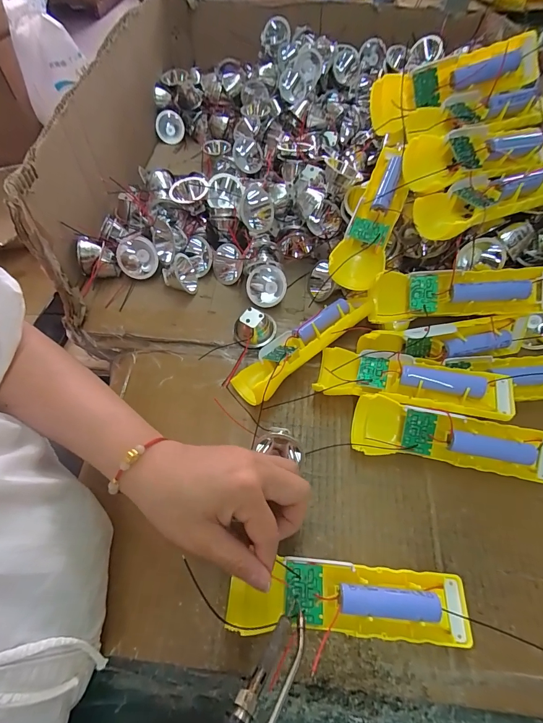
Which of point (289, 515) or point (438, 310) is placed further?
point (438, 310)

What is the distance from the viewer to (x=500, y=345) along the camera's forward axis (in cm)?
32.4

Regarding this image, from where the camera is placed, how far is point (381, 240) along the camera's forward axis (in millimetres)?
338

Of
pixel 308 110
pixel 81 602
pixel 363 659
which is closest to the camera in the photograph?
pixel 81 602

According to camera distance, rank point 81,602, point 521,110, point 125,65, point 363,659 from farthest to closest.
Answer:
point 125,65, point 521,110, point 363,659, point 81,602

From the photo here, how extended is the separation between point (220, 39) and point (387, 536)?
662mm

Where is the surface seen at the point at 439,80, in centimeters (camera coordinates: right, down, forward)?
(15.7, -26.2, 35.3)

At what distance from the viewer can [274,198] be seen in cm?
40.8

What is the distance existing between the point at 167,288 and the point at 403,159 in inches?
10.37

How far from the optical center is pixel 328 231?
400 millimetres

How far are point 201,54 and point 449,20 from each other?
339 millimetres

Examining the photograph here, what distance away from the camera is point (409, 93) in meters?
0.369

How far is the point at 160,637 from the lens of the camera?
0.751ft

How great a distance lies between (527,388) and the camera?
317 millimetres

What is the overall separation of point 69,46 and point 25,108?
0.771ft

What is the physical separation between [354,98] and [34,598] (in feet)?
2.188

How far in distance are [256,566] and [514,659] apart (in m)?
0.178

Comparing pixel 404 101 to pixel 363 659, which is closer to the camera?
pixel 363 659

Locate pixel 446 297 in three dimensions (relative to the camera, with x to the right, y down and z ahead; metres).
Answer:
(0.161, -0.056, 0.333)

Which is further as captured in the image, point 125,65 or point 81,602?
point 125,65

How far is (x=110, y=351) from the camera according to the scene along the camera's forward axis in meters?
0.362

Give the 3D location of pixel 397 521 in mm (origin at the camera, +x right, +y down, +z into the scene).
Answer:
(99, 129, 272)

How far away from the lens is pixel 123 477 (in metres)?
0.212
